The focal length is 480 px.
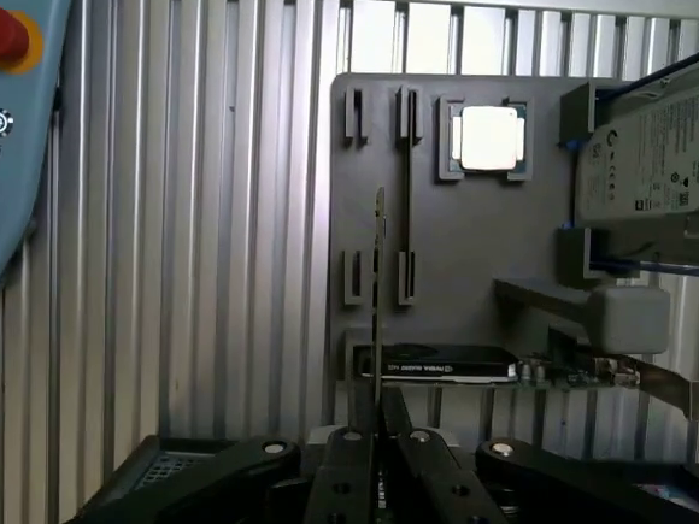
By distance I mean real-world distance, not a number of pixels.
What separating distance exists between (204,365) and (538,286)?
234 mm

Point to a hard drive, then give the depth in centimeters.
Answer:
(662,163), 25.6 centimeters

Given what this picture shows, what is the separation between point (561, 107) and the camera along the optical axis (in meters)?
0.337

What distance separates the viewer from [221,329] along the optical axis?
0.339 meters

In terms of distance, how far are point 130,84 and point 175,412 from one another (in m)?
0.237

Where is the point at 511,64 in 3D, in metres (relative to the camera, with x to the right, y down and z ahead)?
(0.117, -0.143, 0.346)

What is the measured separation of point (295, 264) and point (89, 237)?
0.485ft

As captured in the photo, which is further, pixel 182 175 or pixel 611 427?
pixel 611 427

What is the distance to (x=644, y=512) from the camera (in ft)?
0.259

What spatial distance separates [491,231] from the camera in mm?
340

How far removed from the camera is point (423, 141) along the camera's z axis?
13.14 inches

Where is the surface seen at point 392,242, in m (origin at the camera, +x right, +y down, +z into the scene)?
(0.030, -0.014, 0.337)

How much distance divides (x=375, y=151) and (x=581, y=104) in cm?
13.7

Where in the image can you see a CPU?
(487,137)

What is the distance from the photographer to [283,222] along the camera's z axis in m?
0.340

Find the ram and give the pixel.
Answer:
(379, 295)

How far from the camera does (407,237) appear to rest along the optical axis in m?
0.332

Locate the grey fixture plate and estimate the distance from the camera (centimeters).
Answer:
(469, 235), 33.9 centimeters

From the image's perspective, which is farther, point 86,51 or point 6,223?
point 86,51

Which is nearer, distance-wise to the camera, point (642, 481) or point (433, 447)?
point (433, 447)

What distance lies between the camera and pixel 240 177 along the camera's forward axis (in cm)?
33.6
